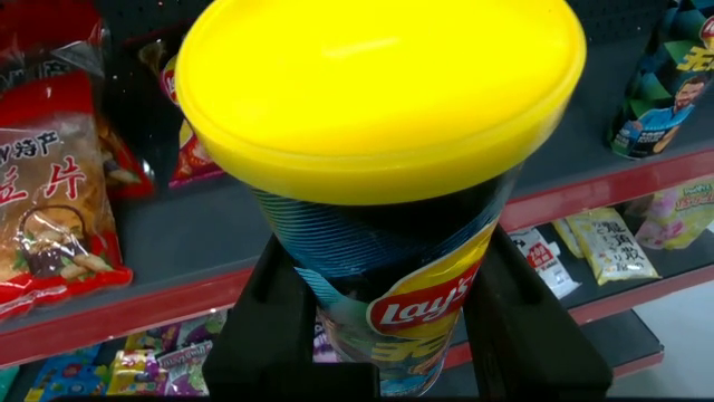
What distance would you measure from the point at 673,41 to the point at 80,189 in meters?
0.661

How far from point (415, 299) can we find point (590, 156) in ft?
1.623

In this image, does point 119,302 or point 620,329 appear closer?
point 119,302

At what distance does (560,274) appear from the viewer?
804 millimetres

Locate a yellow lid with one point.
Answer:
[384, 168]

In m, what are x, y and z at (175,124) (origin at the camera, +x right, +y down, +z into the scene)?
(-0.263, -0.119, 0.532)

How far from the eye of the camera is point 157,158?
55.3 cm

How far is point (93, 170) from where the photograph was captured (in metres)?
0.435

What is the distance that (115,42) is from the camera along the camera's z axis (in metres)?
0.505

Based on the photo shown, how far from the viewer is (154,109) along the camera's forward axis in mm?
540

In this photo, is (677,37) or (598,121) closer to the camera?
(677,37)

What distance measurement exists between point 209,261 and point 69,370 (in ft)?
2.020

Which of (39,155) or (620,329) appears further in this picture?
(620,329)

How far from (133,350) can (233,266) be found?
1.739ft

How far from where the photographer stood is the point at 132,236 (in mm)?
454

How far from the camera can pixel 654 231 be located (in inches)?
32.74

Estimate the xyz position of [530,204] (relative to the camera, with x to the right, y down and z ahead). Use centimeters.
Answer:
(20.7, -0.2, 43.7)

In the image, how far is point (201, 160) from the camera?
0.485 meters
